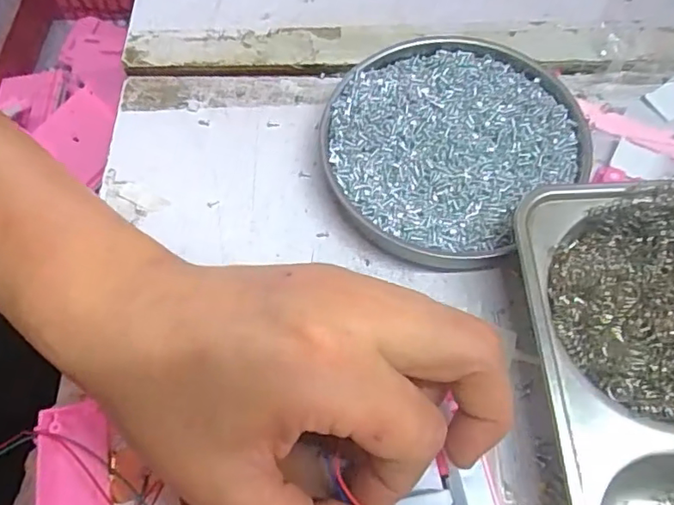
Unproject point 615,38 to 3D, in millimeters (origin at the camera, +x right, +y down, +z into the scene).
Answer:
(168, -130, 344)

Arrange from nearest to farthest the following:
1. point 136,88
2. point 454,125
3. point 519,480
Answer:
point 519,480
point 454,125
point 136,88

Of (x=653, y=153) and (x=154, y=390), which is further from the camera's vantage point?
(x=653, y=153)

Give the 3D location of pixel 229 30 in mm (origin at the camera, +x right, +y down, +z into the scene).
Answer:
(-67, -138, 354)

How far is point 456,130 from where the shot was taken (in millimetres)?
305

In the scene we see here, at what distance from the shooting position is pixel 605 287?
24.1 cm

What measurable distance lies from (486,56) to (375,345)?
8.75 inches

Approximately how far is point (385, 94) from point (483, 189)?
75 millimetres

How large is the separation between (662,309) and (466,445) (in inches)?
4.32

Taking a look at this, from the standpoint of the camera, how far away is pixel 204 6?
14.24 inches

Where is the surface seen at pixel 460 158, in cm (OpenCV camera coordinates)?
(6.5, -4.9, 29.9)

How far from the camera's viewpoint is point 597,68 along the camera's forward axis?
1.118 ft

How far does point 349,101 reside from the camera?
1.005ft

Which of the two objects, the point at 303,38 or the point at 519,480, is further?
the point at 303,38

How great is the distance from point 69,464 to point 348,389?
129mm

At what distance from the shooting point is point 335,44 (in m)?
0.346

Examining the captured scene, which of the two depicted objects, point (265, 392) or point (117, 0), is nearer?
point (265, 392)

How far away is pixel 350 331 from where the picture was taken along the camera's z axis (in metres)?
0.160

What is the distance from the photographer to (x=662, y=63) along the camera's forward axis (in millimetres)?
339

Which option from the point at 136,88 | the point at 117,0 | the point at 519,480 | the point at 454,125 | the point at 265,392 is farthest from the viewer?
the point at 117,0

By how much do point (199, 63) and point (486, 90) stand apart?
171 millimetres

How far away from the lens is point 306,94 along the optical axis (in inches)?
13.49

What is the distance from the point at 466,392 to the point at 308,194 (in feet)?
0.544
